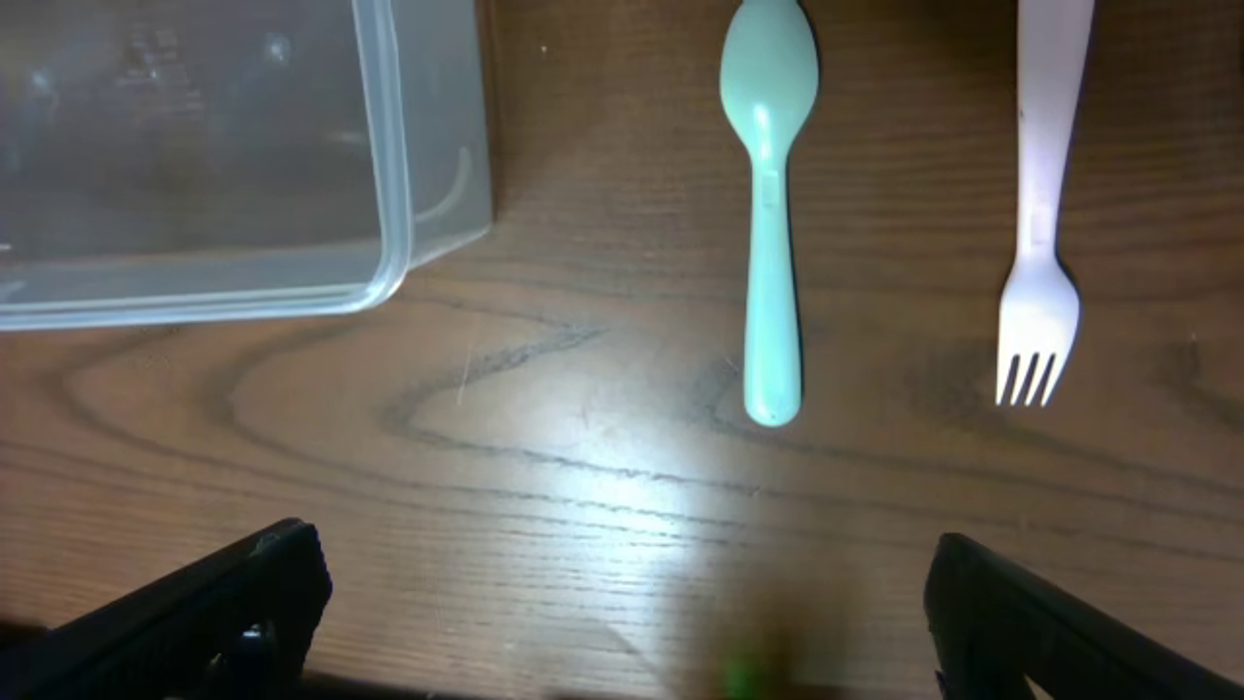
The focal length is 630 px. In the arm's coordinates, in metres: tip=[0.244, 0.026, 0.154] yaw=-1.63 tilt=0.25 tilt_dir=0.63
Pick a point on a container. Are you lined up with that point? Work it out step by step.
Container: at (243, 137)
Where the gripper would land: (683, 336)
Gap right in the image: about -0.189 m
Gap up in the image: about 0.080 m
Image right, in the arm's axes = (cos(yaw), sin(yaw)) = (cos(-1.63), sin(-1.63)) = (-0.059, -0.998)
Image up, in the arm's axes = (-sin(yaw), cos(yaw)) = (0.998, -0.059)
Move = gap right * image right + gap up * image up = -0.189 * (-0.059, -0.998) + 0.080 * (0.998, -0.059) = (0.091, 0.184) m
Goal = tip + move = (0.244, 0.026) + (0.091, 0.184) = (0.335, 0.210) m
Length of the move = sqrt(0.091^2 + 0.184^2) = 0.205 m
Lined up (within 0.02 m)? 0.205 >= 0.02, so no
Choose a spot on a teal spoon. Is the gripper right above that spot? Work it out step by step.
Teal spoon: at (770, 69)
Where the gripper would land: (683, 336)
Gap right in the image: about 0.028 m
Gap up in the image: about 0.098 m
Image right, in the arm's axes = (cos(yaw), sin(yaw)) = (cos(-1.63), sin(-1.63)) = (-0.059, -0.998)
Image up, in the arm's axes = (-sin(yaw), cos(yaw)) = (0.998, -0.059)
Move = gap right * image right + gap up * image up = 0.028 * (-0.059, -0.998) + 0.098 * (0.998, -0.059) = (0.096, -0.034) m
Goal = tip + move = (0.244, 0.026) + (0.096, -0.034) = (0.340, -0.008) m
Length of the move = sqrt(0.096^2 + (-0.034)^2) = 0.102 m
Lined up (within 0.02 m)? 0.102 >= 0.02, so no
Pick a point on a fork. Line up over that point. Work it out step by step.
Fork: at (1038, 317)
Where the gripper would land: (683, 336)
Gap right in the image: about 0.126 m
Gap up in the image: about 0.015 m
Image right, in the arm's axes = (cos(yaw), sin(yaw)) = (cos(-1.63), sin(-1.63)) = (-0.059, -0.998)
Image up, in the arm's axes = (-sin(yaw), cos(yaw)) = (0.998, -0.059)
Move = gap right * image right + gap up * image up = 0.126 * (-0.059, -0.998) + 0.015 * (0.998, -0.059) = (0.008, -0.127) m
Goal = tip + move = (0.244, 0.026) + (0.008, -0.127) = (0.252, -0.101) m
Length of the move = sqrt(0.008^2 + (-0.127)^2) = 0.127 m
Lined up before moving (within 0.02 m)? 0.127 >= 0.02, so no
